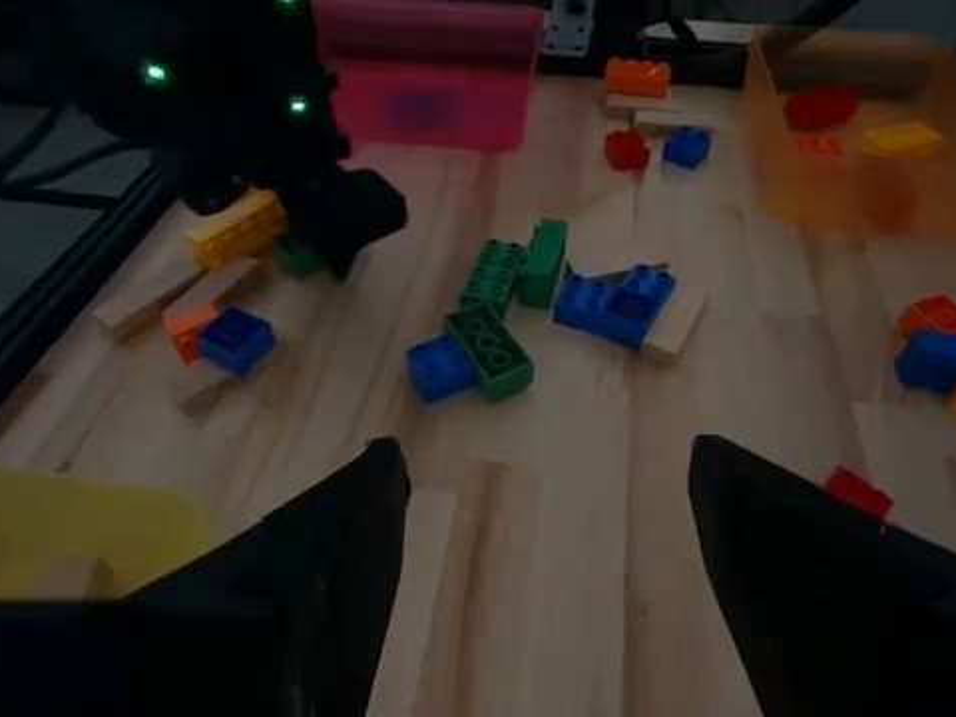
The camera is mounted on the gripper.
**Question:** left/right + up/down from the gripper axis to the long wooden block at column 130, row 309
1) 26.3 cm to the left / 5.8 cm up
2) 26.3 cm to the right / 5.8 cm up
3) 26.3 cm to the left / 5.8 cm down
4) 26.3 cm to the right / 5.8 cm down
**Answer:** 3)

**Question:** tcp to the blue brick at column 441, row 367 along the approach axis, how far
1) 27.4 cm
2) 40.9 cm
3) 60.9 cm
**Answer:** 1)

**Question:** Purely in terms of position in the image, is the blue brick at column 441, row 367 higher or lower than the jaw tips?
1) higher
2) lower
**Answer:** 1)

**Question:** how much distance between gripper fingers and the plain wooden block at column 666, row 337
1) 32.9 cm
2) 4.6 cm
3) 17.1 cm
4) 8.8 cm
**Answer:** 1)

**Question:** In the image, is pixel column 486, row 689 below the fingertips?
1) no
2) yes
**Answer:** 2)

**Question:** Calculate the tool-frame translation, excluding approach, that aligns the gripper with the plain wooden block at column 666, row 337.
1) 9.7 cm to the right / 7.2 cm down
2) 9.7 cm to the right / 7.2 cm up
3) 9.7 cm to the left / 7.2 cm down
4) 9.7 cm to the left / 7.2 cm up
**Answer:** 1)

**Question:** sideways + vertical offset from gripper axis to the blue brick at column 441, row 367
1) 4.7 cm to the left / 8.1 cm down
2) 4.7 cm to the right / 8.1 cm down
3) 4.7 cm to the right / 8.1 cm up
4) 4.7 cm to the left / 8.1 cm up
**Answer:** 1)

